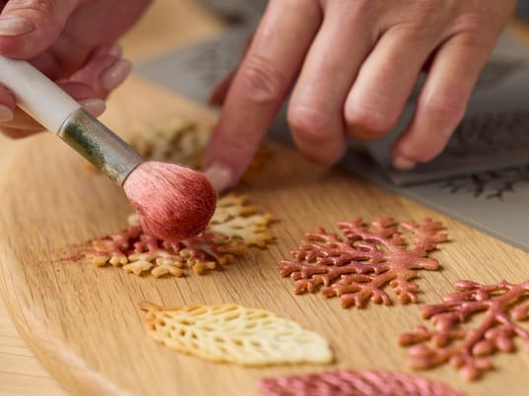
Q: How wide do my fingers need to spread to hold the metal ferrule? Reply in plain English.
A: The metal ferrule is roughly 0.4 inches across.
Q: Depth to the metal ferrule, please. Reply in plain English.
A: The depth at the metal ferrule is 16.9 inches.
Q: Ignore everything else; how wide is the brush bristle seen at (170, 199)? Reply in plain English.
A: To grasp the brush bristle seen at (170, 199), the gripper must open about 0.9 inches.
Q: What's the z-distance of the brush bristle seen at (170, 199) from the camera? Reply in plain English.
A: Along the camera's viewing axis, the brush bristle seen at (170, 199) is 16.5 inches out.
